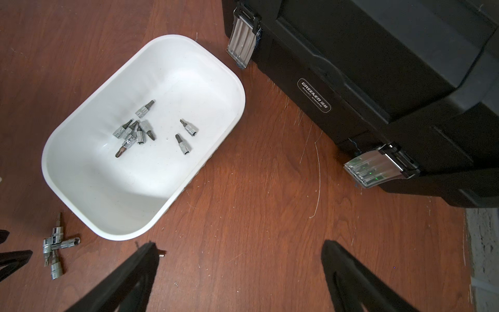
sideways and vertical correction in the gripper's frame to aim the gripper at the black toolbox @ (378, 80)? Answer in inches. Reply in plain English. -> The sideways and vertical offset from the gripper's axis to the black toolbox @ (378, 80) is 5.2 inches to the right and 2.8 inches up.
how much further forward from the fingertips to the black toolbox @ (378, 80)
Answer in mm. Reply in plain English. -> The remaining forward travel before the fingers are even with the black toolbox @ (378, 80) is 119 millimetres.
